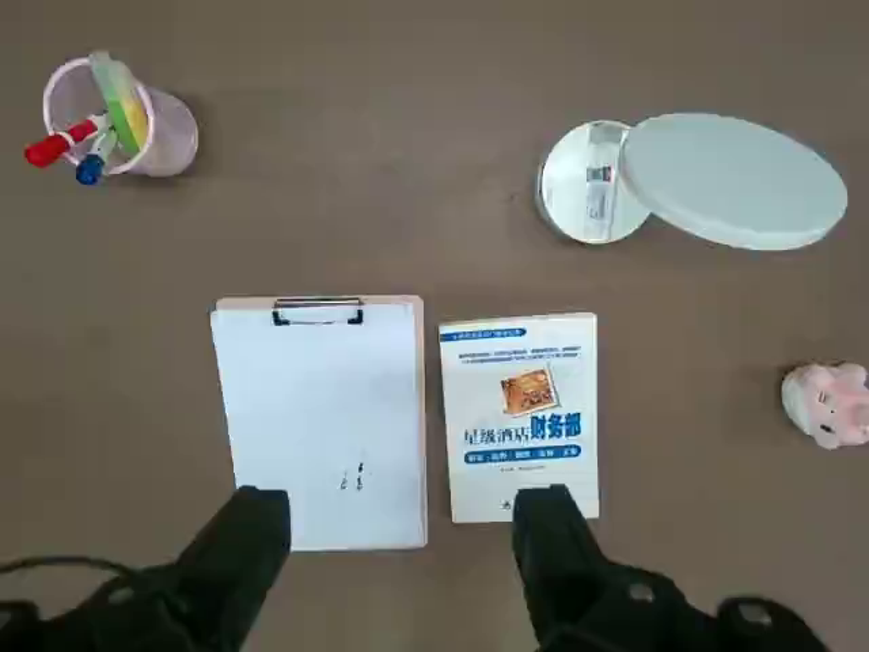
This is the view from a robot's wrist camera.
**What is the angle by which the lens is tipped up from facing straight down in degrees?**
13

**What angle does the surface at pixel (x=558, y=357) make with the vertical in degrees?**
88

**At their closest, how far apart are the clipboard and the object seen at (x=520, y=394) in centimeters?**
2

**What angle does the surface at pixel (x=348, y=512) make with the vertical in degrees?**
89

